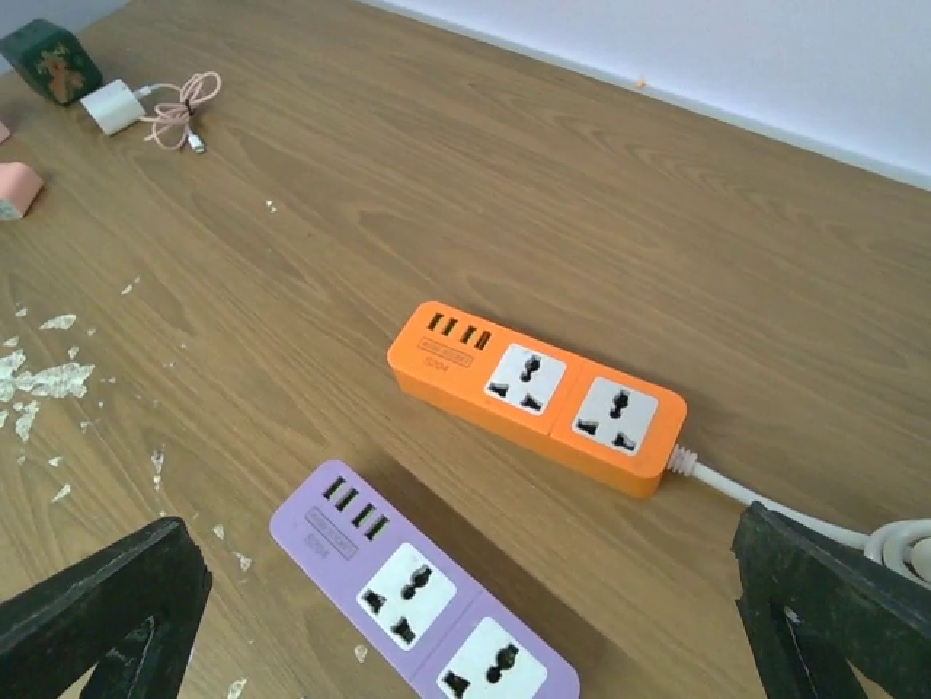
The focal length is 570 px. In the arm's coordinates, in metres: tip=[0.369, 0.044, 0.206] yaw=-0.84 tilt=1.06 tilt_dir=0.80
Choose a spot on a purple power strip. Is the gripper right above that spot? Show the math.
Purple power strip: pixel (454, 641)
Spot straight below the gripper: (522, 656)
Offset right in the picture ≈ -0.028 m
Offset up in the picture ≈ 0.006 m
Picture right, in the arm's axes = (cos(yaw), sin(yaw)) = (cos(-0.84), sin(-0.84)) = (0.667, -0.745)
Picture up, in the arm's axes = (-sin(yaw), cos(yaw)) = (0.745, 0.667)
Move = offset right * picture right + offset up * picture up = -0.028 * (0.667, -0.745) + 0.006 * (0.745, 0.667) = (-0.014, 0.025) m
Goal = tip + move = (0.369, 0.044) + (-0.014, 0.025) = (0.355, 0.069) m
Distance to move = sqrt((-0.014)^2 + 0.025^2) = 0.029 m
Lined up (within 0.02 m)? 0.029 >= 0.02, so no
